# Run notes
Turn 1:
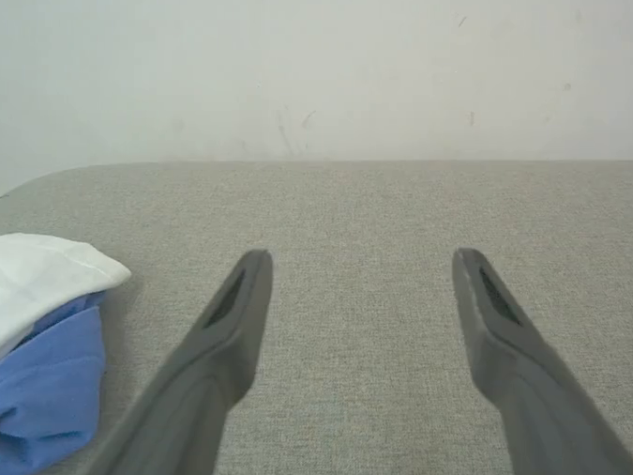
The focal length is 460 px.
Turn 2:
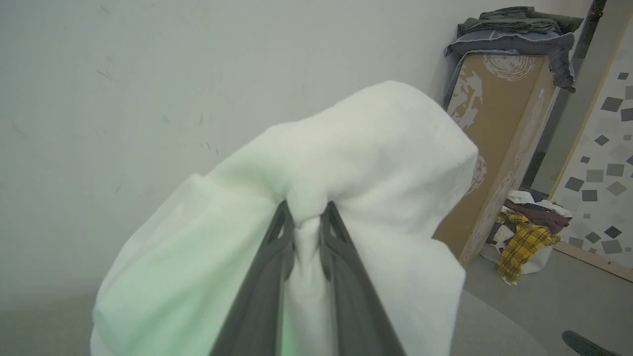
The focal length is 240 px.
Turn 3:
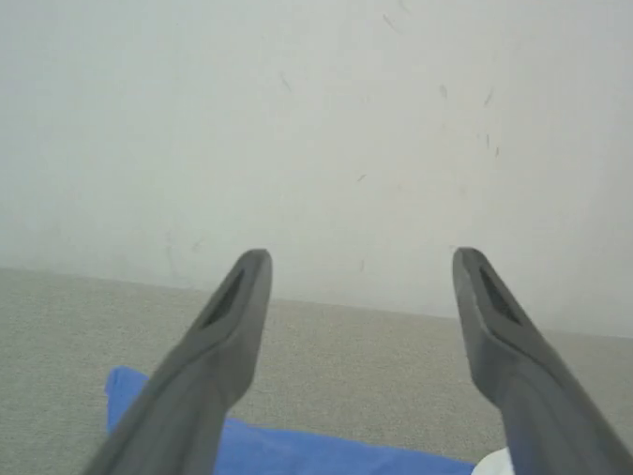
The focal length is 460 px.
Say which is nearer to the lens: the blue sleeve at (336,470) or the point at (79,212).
Closer: the blue sleeve at (336,470)
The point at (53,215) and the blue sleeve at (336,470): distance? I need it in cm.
approx 50.9 cm
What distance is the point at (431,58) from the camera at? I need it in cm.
Its depth is about 55.3 cm.
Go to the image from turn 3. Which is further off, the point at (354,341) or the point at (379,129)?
Probably the point at (379,129).
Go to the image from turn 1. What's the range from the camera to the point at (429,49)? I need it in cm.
56.4 cm, roughly.
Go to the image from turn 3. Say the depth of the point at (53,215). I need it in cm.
Depth: 63.0 cm.
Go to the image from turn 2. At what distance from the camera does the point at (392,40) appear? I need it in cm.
About 67.9 cm from the camera.
